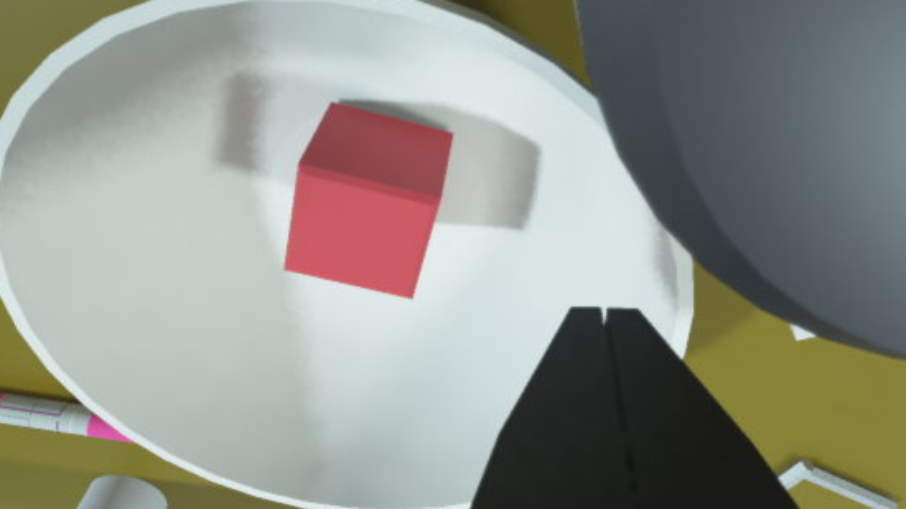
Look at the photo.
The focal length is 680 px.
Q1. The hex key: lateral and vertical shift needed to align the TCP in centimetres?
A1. right 9.6 cm, down 13.1 cm

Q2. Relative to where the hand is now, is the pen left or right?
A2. left

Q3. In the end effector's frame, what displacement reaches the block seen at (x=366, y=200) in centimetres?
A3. left 4.6 cm, up 0.5 cm, forward 2.7 cm

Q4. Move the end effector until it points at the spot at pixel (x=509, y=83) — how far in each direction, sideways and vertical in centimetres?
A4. left 1.7 cm, up 2.3 cm

